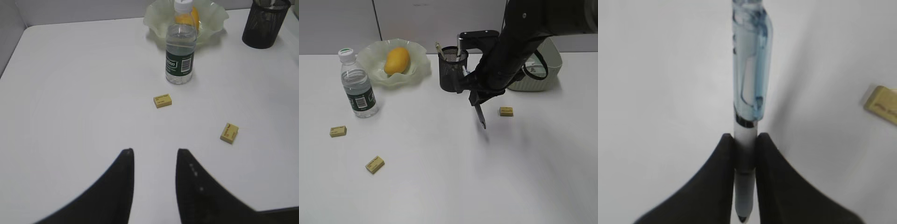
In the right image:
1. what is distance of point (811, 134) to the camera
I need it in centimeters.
Point (811, 134) sits about 19.7 centimeters away.
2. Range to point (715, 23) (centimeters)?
The camera is 19.4 centimeters from point (715, 23).
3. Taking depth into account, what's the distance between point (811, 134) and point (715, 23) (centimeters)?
Close to 12.6 centimeters.
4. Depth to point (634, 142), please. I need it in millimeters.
Roughly 218 millimeters from the viewpoint.
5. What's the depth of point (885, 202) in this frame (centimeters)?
Roughly 19.7 centimeters.
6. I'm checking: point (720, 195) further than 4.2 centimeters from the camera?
yes
